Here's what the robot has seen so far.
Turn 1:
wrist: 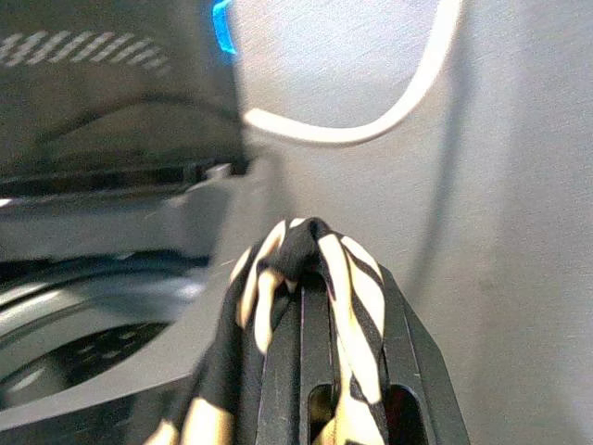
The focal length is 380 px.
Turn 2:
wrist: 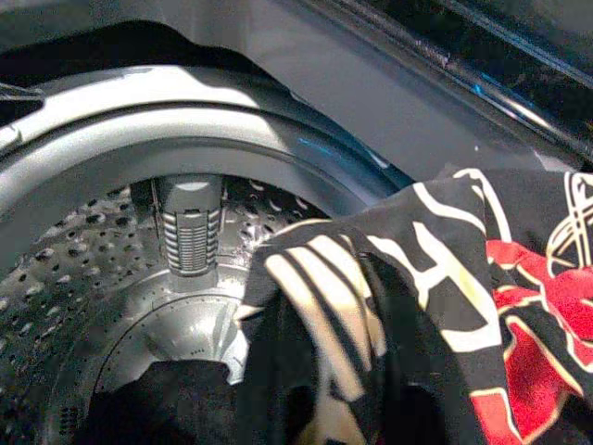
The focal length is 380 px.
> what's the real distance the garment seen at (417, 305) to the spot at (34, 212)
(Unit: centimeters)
32.1
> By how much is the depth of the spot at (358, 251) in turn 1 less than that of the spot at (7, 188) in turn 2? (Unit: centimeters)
17.1
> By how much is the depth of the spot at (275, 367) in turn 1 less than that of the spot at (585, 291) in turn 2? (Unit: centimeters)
5.2
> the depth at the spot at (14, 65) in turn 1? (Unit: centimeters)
37.9
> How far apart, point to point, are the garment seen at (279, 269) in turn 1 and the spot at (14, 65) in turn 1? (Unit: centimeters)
44.6
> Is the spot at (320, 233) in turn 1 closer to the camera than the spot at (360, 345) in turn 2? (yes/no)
No.
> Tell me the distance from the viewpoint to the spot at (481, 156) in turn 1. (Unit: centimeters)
50.4
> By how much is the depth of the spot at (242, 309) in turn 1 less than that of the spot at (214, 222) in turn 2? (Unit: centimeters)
40.5
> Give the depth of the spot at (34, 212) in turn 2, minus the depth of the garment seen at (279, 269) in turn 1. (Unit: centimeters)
21.3
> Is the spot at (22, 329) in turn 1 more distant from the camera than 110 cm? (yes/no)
No.
